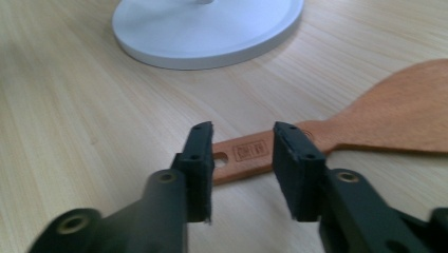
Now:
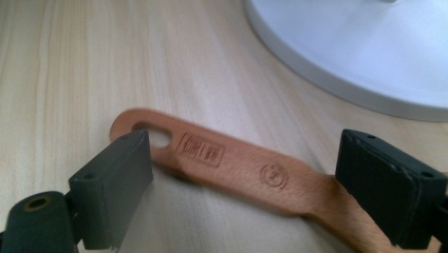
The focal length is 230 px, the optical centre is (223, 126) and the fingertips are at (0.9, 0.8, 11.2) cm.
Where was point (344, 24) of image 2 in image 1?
[181, 22]
